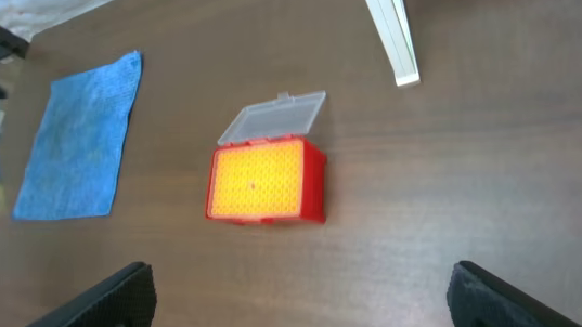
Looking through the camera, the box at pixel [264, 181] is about 14.7 in away.
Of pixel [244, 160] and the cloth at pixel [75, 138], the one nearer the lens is pixel [244, 160].
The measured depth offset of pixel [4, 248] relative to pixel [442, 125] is 13.2 in.
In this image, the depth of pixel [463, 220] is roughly 12.8 in.
